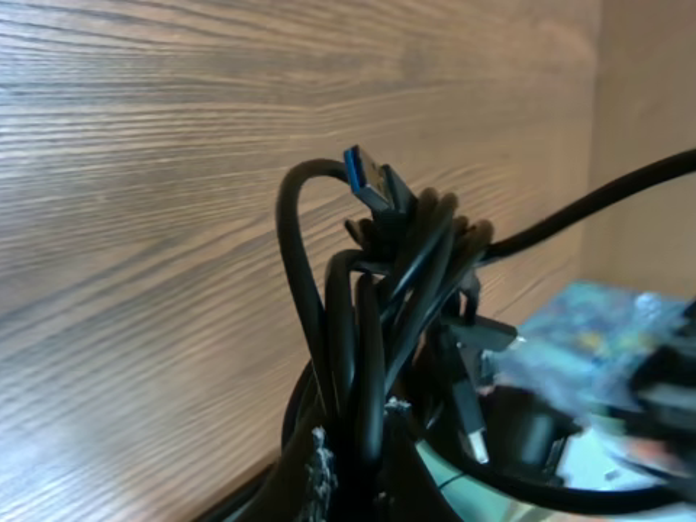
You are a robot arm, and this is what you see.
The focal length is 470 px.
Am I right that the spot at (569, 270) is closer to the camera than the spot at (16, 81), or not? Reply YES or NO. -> NO
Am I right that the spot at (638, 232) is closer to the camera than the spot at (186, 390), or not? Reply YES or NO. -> NO
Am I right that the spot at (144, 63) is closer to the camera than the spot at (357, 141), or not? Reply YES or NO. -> YES
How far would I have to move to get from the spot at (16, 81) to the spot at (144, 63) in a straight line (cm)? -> 6.4 cm
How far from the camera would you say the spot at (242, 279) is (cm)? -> 33.8 cm
